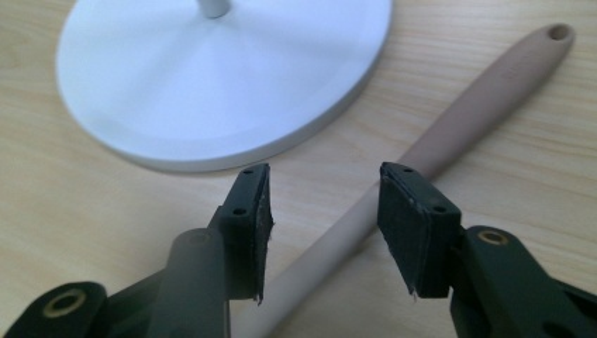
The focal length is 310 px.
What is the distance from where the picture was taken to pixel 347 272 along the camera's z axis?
0.129 meters

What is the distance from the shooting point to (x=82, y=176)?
0.166 meters

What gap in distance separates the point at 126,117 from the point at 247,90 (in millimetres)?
67

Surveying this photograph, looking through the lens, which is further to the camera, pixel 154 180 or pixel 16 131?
pixel 16 131

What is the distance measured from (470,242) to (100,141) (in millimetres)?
174

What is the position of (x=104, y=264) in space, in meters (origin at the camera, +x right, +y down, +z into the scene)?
(-0.092, 0.046, 0.145)

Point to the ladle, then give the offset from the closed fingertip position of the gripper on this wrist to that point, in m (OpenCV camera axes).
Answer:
(449, 133), offset (0.062, -0.023, 0.030)

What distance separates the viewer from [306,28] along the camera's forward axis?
17.1 cm

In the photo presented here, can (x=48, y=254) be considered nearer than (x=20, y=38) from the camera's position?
Yes

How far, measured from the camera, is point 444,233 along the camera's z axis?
7.0cm

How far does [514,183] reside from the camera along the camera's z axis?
0.135 metres

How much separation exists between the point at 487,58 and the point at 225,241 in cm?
16.7

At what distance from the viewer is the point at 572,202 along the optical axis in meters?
0.129

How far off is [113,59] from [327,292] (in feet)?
0.583

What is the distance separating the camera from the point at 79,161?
0.170 m

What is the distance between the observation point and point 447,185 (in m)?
0.138

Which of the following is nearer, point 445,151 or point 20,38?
point 445,151

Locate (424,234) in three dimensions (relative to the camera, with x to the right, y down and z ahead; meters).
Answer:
(0.030, 0.015, 0.071)
